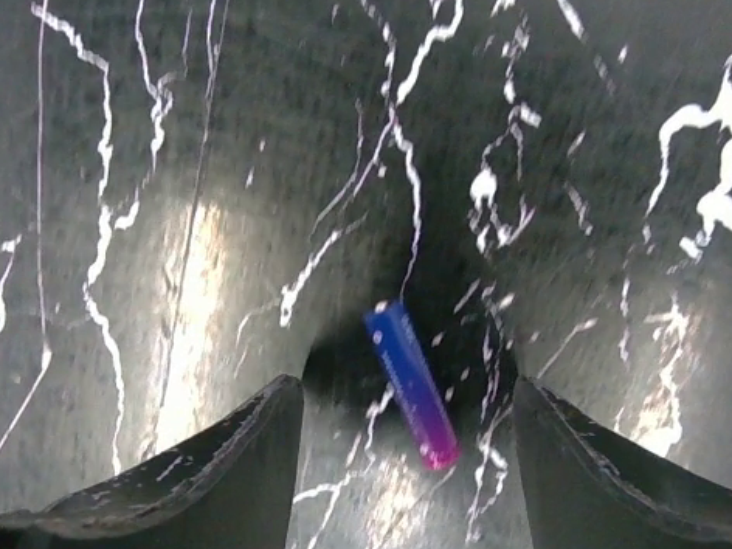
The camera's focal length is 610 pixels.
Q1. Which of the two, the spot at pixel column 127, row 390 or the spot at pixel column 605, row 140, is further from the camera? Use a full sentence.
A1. Ranking the spot at pixel column 127, row 390 and the spot at pixel column 605, row 140 by depth, the farther comes out as the spot at pixel column 127, row 390.

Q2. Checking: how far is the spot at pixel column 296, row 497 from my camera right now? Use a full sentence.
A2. From the lens, the spot at pixel column 296, row 497 is about 16.4 cm away.

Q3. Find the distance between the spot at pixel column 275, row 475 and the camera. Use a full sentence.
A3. The depth of the spot at pixel column 275, row 475 is 11.9 cm.

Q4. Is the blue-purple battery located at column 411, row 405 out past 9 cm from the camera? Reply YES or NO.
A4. YES

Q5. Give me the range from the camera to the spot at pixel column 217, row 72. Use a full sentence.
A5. The distance from the camera to the spot at pixel column 217, row 72 is 14.8 cm.

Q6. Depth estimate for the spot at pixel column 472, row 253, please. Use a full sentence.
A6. Relative to the camera, the spot at pixel column 472, row 253 sits at a depth of 14.8 cm.

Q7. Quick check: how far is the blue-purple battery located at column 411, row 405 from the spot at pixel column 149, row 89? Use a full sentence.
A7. The direct distance between the blue-purple battery located at column 411, row 405 and the spot at pixel column 149, row 89 works out to 9.8 cm.

